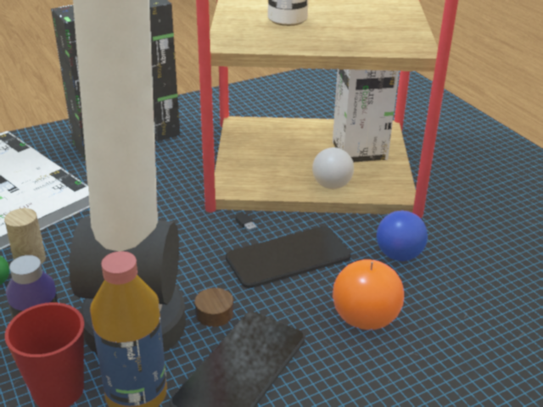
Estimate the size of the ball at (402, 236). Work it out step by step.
Actual size ≈ 6.0 cm
Opposite edges: (377, 236), (427, 236)
Apparent size = 427 - 377 = 50 px
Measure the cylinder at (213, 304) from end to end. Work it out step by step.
Actual size ≈ 4.5 cm
Opposite edges: (213, 288), (213, 326)
Apparent size = 326 - 288 = 38 px
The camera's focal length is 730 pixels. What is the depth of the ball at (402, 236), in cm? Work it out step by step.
Depth = focal length * actual size / apparent size = 730 * 6.0 / 50 = 87.6 cm
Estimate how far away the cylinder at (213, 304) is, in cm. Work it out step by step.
Depth = focal length * actual size / apparent size = 730 * 4.5 / 38 = 86.4 cm
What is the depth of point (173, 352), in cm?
78.5
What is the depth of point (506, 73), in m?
3.327
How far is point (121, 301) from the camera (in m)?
0.644
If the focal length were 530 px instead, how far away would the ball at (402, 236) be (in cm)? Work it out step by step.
Depth = focal length * actual size / apparent size = 530 * 6.0 / 50 = 63.6 cm
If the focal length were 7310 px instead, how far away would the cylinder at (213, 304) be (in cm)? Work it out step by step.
Depth = focal length * actual size / apparent size = 7310 * 4.5 / 38 = 865.7 cm
